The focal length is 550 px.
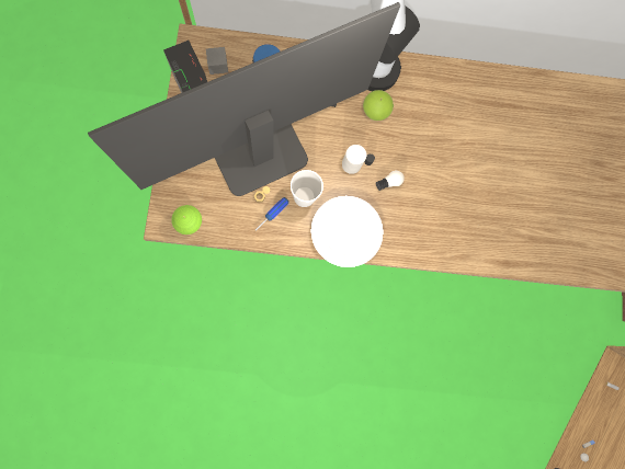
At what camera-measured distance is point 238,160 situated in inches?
55.86

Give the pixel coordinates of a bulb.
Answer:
(390,180)

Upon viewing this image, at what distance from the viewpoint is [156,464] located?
2172 mm

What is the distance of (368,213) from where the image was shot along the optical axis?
1.415 meters

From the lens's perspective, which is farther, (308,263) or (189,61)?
(308,263)

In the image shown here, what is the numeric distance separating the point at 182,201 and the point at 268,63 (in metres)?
0.556

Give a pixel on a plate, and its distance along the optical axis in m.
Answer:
(347, 231), 1.413 m

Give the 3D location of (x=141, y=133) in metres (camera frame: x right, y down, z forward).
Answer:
(-0.307, -0.183, 0.987)

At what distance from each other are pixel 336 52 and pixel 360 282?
4.639 ft

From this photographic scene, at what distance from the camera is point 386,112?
141.5 centimetres

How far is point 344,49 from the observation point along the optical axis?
3.465ft

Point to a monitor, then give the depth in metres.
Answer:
(250,106), 1.105 metres

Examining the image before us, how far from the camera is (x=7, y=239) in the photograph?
2.271 metres

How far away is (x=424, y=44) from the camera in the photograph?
5.705 ft

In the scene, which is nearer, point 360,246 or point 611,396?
point 360,246

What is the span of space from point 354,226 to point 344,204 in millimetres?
62

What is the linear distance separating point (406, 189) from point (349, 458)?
1.273 m

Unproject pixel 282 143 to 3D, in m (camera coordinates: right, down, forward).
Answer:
(-0.079, -0.240, 1.434)

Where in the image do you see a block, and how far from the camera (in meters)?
[216,60], 1.418 meters

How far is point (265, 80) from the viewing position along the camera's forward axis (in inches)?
40.19
